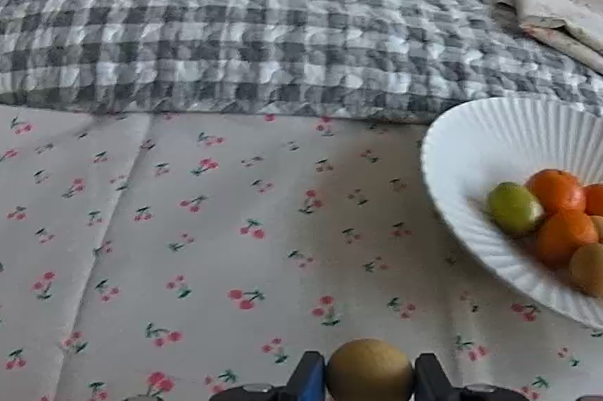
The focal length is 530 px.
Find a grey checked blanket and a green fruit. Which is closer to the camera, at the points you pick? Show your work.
Grey checked blanket: at (236, 23), depth ≈ 35.9 cm
Green fruit: at (513, 208), depth ≈ 28.9 cm
Depths: 28.9 < 35.9
Closer to the camera: green fruit
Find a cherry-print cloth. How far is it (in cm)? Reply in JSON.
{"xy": [95, 227], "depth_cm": 27.5}
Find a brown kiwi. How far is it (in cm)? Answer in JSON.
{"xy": [369, 377], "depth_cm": 13.7}
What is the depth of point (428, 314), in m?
0.27
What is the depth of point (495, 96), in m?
0.39
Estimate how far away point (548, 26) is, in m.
0.41
